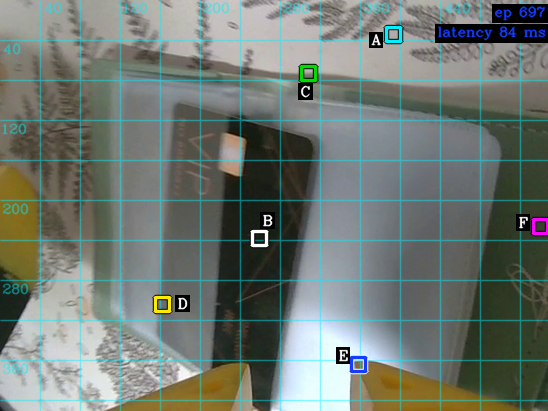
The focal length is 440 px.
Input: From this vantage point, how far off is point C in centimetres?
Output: About 12 centimetres.
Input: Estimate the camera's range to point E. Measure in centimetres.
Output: About 9 centimetres.
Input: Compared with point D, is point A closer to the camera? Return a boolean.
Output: True
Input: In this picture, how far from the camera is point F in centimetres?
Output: About 9 centimetres.
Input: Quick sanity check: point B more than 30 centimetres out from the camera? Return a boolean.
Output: False
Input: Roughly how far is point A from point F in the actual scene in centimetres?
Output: About 6 centimetres.
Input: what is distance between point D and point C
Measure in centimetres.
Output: About 10 centimetres.
